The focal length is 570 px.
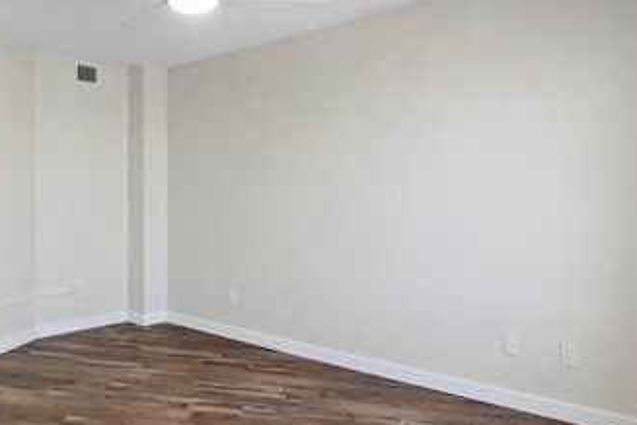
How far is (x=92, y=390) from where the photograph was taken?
10.6 feet

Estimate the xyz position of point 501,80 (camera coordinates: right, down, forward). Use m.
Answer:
(0.98, -0.72, 3.33)

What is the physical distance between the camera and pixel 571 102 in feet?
10.2

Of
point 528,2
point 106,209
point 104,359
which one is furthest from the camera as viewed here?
point 106,209

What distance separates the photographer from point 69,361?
3792 mm

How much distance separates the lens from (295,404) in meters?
3.21

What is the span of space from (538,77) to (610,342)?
1389mm

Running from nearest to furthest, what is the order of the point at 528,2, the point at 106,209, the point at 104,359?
the point at 528,2, the point at 104,359, the point at 106,209

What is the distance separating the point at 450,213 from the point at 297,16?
5.29 feet

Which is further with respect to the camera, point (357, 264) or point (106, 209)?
point (106, 209)

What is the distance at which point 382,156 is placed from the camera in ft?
12.5

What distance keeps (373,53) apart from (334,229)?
1.20m

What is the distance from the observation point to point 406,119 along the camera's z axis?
3696mm

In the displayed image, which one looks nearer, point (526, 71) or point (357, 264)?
point (526, 71)

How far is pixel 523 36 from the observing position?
3264mm

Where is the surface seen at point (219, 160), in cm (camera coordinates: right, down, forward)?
(-86, -43, 471)

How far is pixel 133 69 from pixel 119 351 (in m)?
2.55

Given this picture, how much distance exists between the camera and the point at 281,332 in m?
4.35

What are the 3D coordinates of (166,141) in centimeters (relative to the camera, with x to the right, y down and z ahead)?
(-141, -65, 504)

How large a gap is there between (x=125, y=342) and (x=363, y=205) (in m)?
2.20

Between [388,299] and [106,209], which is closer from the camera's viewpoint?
[388,299]

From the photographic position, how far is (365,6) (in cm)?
364

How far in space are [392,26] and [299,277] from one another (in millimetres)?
1845
